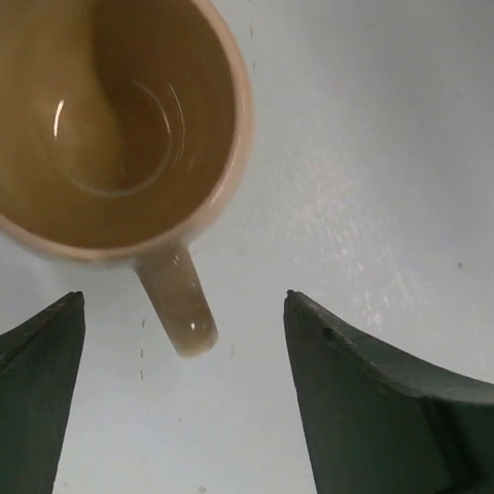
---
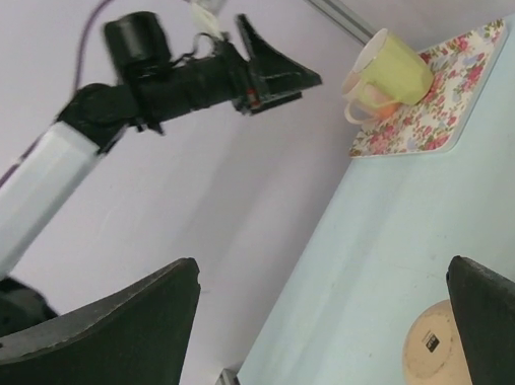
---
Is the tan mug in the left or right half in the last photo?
right
